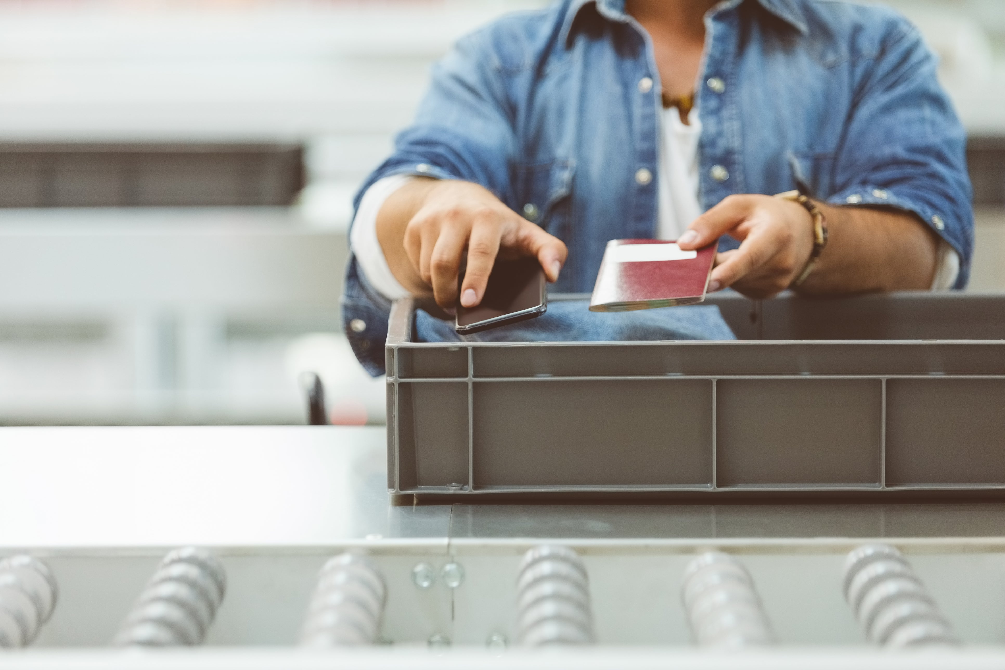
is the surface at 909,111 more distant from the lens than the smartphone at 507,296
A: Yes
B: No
A

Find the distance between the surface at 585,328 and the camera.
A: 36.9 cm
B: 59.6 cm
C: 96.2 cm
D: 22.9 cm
C

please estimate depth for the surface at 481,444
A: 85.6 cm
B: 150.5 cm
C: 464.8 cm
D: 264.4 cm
A

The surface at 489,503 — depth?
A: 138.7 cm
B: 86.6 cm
B

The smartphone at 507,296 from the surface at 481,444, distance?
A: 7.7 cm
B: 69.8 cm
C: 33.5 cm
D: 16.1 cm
D

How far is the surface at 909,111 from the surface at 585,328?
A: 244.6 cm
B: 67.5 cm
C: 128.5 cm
B

